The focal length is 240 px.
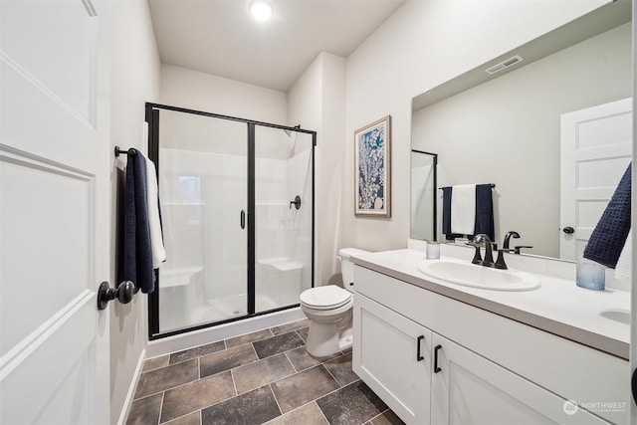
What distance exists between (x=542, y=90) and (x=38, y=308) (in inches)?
73.0

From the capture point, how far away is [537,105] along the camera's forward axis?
1156 mm

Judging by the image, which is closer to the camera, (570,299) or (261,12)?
(570,299)

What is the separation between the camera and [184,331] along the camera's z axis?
1956 millimetres

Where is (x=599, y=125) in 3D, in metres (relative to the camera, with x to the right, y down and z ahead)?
(1.15, -0.35, 0.99)

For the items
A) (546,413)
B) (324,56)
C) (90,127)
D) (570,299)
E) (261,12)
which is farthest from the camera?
(324,56)

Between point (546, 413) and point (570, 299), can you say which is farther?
point (570, 299)

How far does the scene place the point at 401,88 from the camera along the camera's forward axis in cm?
186

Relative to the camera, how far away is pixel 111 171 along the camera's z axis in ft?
3.56

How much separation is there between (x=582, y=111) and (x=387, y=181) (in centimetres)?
111

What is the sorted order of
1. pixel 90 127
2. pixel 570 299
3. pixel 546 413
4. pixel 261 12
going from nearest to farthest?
pixel 90 127, pixel 546 413, pixel 570 299, pixel 261 12

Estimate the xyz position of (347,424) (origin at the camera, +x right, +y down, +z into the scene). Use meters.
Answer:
(0.15, 1.08, 1.23)

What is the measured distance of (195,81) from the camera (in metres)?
2.73

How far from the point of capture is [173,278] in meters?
2.01

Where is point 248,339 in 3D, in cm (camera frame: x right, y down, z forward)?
(-59, 107, 203)

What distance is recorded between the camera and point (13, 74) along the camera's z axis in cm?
34

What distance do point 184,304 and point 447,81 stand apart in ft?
8.47

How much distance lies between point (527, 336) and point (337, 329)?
4.33ft

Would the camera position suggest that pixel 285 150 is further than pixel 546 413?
Yes

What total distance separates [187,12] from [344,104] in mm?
1504

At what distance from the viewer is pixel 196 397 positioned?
140cm

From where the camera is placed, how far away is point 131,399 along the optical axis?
4.47 ft

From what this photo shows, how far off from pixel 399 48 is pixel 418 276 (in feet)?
5.78
